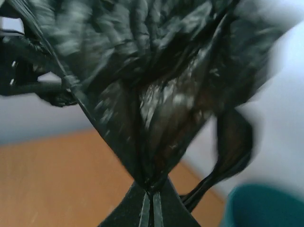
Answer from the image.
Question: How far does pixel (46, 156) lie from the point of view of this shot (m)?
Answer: 0.661 m, roughly.

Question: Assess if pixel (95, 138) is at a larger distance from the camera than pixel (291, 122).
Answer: Yes.

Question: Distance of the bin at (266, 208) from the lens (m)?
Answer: Close to 0.403 m.

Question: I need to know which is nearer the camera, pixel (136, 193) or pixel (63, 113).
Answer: I'd say pixel (136, 193).

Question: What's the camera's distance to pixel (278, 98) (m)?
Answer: 0.503 m.

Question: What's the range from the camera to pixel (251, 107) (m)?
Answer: I'd say 0.572 m.

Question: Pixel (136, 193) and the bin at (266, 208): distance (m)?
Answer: I get 0.462 m.

